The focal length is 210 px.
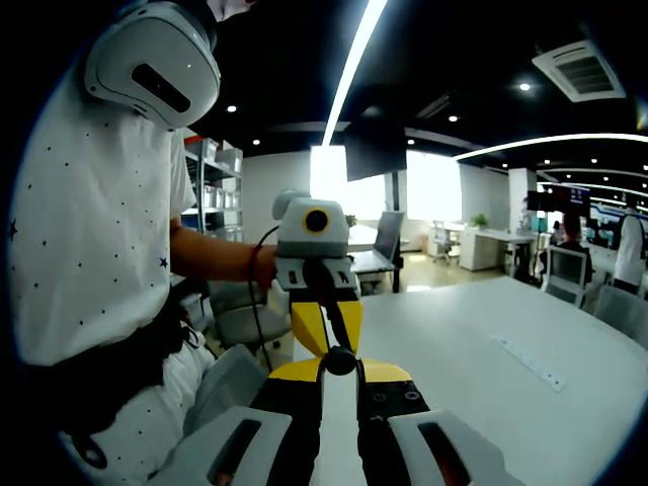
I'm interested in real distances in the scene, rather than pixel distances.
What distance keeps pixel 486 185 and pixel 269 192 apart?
5.674m

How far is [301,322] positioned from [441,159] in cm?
577.8

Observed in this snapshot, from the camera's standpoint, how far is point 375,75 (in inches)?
85.79

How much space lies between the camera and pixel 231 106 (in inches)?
79.75

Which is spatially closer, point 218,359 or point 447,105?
point 218,359

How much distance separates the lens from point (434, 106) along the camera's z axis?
107.23 inches

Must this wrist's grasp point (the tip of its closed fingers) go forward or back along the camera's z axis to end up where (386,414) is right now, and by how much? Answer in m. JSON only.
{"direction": "back", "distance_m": 0.067}

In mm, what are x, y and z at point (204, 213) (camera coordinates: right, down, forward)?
(-1269, -441, 1771)

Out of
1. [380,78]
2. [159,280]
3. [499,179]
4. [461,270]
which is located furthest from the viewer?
[499,179]

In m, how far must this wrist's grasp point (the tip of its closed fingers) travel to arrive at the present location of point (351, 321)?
0.050

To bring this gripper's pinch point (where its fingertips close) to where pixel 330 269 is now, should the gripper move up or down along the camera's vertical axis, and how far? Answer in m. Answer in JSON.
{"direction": "up", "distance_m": 0.050}

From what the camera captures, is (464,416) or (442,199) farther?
(442,199)

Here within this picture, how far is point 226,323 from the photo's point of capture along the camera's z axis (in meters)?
1.300

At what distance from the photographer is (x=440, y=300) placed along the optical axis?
31.45 inches

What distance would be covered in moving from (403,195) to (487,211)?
8.584 ft

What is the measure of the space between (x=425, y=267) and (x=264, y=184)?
12.312ft

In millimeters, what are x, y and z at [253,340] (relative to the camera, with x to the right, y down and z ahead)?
(-493, 496, 1169)

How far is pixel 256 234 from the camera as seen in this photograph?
4.448m

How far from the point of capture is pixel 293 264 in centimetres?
22.6

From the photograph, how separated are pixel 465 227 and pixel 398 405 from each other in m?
4.644

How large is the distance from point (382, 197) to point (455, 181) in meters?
2.129

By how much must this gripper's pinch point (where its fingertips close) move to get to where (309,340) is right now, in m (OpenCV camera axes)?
(-0.025, 0.003, 0.035)

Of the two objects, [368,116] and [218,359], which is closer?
[218,359]

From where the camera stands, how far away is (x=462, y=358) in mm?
444

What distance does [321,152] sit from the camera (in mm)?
4289

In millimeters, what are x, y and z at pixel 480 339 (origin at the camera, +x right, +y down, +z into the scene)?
(435, 243, 506)

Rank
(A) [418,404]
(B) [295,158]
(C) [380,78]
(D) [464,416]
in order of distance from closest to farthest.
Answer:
(A) [418,404] < (D) [464,416] < (C) [380,78] < (B) [295,158]
